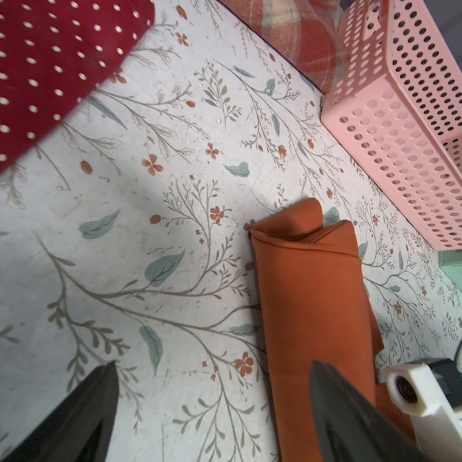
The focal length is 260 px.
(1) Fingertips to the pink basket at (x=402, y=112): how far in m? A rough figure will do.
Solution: 0.31 m
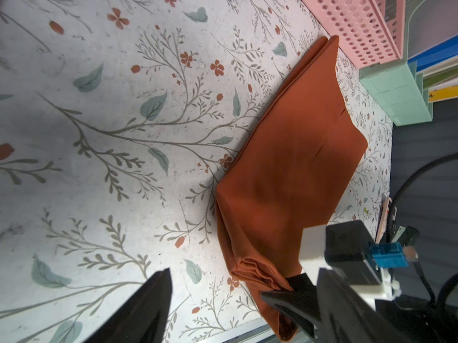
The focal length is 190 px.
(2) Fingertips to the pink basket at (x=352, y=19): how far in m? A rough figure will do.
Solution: 0.42 m
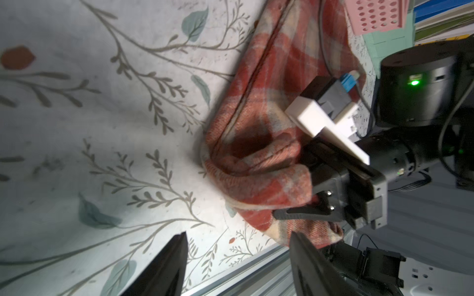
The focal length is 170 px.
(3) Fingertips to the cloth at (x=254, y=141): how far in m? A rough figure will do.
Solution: 0.09 m
